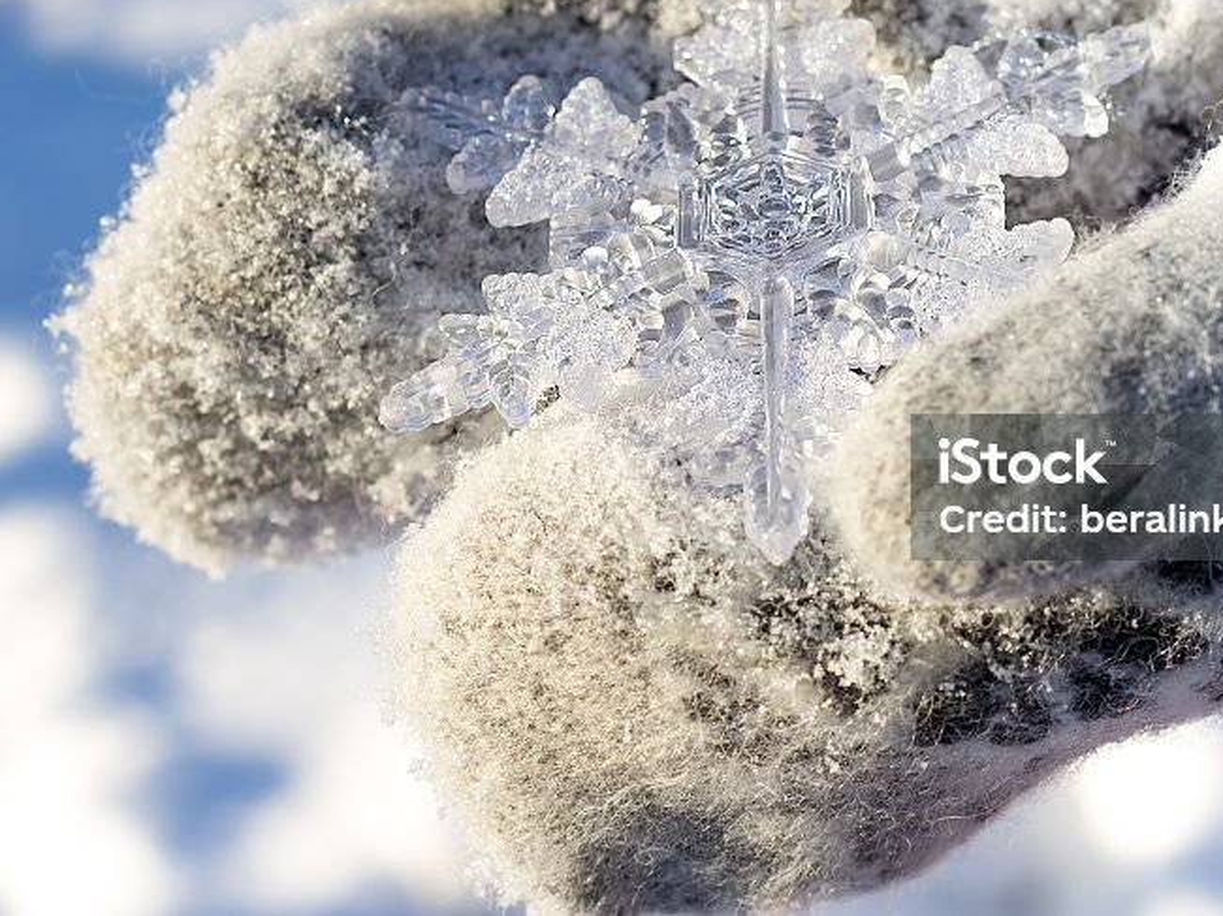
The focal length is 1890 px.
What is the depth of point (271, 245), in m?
0.291
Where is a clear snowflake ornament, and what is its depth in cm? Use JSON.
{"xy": [751, 226], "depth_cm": 27.1}
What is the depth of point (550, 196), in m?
0.274
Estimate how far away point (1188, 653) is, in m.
0.228
